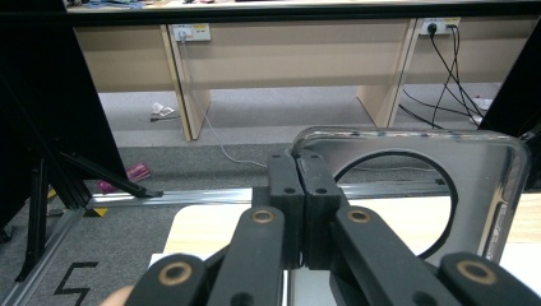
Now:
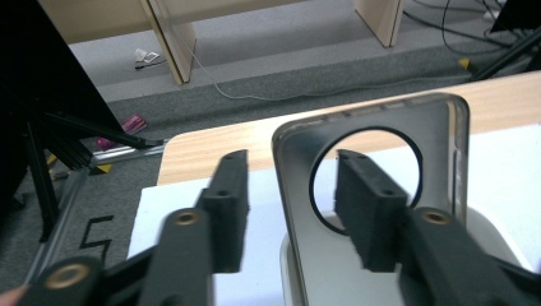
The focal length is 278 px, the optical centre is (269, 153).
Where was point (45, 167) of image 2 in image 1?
[44, 203]
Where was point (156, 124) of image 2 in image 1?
[159, 175]
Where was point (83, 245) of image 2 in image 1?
[59, 290]
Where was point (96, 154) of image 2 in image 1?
[95, 196]
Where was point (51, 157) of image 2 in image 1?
[51, 192]
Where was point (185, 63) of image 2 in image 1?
[197, 122]
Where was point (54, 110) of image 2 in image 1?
[69, 150]
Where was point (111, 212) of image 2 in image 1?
[96, 258]
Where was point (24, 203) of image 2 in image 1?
[11, 236]
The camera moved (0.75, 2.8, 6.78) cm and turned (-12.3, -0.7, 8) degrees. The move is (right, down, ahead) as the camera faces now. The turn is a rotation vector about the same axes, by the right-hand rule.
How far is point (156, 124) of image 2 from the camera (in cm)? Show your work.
Same point in image 1: (159, 175)
Lens distortion: small
Without the rotation = (159, 175) rotated by (12.3, 0.7, -8) degrees = (163, 130)
Parallax in x = 163 - 156 = 7 px, too small to triangulate
Depth ≈ 141.7 cm
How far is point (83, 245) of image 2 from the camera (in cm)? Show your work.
Same point in image 1: (59, 290)
Lens distortion: small
Without the rotation = (59, 290) rotated by (12.3, 0.7, -8) degrees = (97, 246)
Parallax in x = 97 - 83 = 14 px
Pixels from centre = 97 - 269 = -172 px
Depth = (focal length × move right - pixels from centre × move ahead) / parallax = (278 × 0.75 - (-172) × 6.78) / 14 = (208.5 - (-1166.16)) / 14 = 1374.66 / 14 = 98.2 cm
